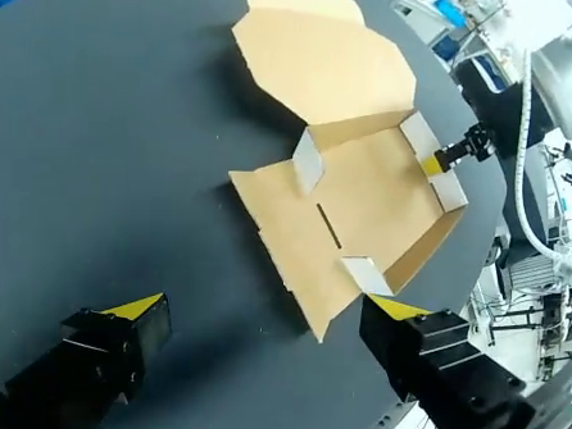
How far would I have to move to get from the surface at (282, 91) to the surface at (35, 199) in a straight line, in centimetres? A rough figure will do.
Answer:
Close to 22 cm.
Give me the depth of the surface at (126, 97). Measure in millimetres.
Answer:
Approximately 190 mm.
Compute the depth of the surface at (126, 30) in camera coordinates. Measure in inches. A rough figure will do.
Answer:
Close to 8 in.
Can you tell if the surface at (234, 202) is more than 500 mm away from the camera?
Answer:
No
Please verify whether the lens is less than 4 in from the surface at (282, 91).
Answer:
No
